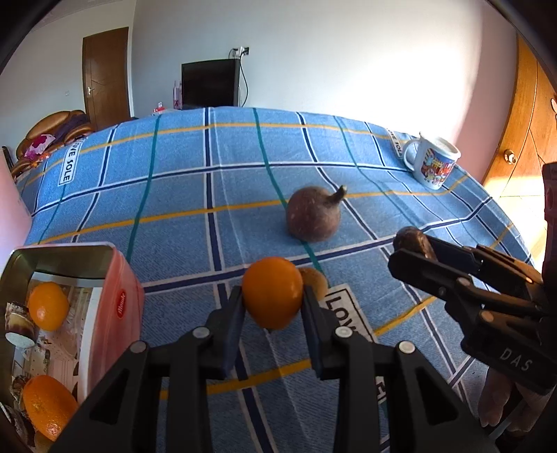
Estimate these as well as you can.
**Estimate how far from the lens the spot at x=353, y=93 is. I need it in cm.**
92.2 centimetres

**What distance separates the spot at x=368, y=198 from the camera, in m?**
0.255 metres

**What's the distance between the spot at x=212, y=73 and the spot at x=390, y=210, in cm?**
167.6 centimetres

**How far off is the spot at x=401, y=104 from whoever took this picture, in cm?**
78.5 centimetres

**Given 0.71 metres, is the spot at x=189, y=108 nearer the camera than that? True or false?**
false

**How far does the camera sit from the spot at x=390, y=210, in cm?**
24.4 centimetres

